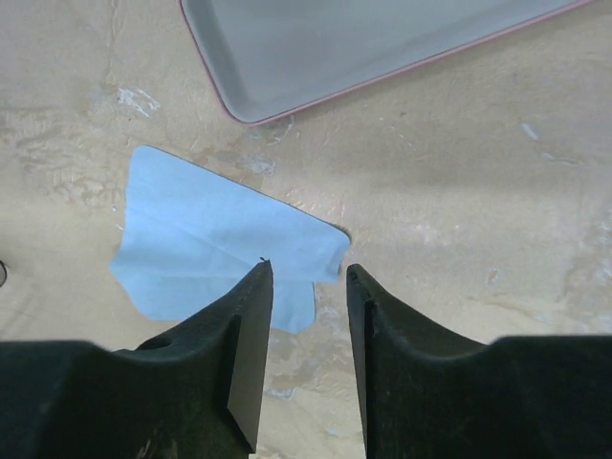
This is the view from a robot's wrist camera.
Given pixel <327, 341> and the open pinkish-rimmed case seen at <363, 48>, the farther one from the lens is pixel <327, 341>.
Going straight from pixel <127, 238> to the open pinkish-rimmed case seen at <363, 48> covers 184 mm.
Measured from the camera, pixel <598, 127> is 152 mm away.
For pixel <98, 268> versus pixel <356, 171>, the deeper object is pixel <98, 268>.
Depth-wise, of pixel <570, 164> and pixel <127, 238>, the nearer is pixel <570, 164>.
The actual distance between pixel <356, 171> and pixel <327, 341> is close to 113 mm.
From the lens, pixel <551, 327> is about 196 mm away.
